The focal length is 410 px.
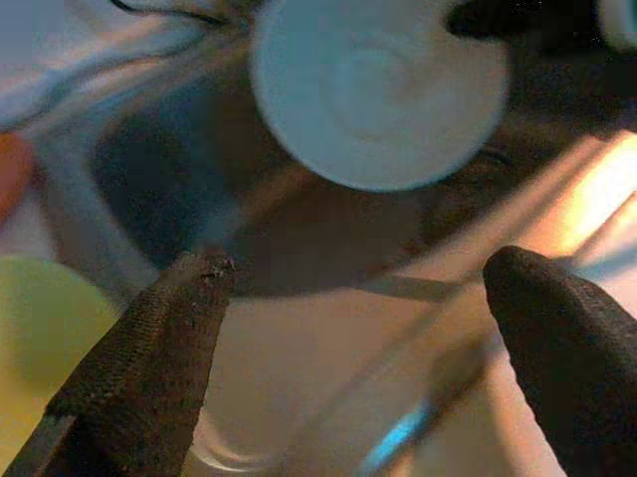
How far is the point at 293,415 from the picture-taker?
0.125 metres

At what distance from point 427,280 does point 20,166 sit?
1.013 ft

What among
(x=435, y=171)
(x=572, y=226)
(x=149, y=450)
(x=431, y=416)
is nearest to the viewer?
(x=149, y=450)

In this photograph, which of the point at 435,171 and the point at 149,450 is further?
the point at 435,171

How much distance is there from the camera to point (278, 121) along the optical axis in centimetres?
26.7

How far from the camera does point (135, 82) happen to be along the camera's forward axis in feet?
1.278

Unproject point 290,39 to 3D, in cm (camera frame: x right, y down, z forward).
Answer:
(-2.1, -13.8, 27.2)

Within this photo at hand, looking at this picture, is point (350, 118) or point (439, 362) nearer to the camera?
point (439, 362)

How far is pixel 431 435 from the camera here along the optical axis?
11.4cm

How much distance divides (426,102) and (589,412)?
10.02 inches

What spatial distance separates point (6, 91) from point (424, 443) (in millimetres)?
468

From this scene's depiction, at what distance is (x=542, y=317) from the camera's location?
3.07 inches

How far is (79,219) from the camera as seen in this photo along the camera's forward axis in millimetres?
248

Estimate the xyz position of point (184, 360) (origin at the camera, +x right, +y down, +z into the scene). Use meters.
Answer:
(-0.025, 0.021, 0.073)

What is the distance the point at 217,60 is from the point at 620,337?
16.56 inches

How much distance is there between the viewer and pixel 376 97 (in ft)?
0.950

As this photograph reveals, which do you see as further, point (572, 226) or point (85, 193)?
point (85, 193)

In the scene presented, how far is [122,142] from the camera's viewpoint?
349 millimetres

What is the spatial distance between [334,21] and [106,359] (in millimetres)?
278

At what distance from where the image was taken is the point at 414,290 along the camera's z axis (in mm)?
145

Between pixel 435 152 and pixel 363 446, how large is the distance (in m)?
0.205

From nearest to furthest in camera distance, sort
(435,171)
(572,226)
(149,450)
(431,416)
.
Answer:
(149,450) → (431,416) → (572,226) → (435,171)

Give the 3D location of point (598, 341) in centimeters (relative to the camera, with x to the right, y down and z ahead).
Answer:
(4.4, 1.6, 6.4)
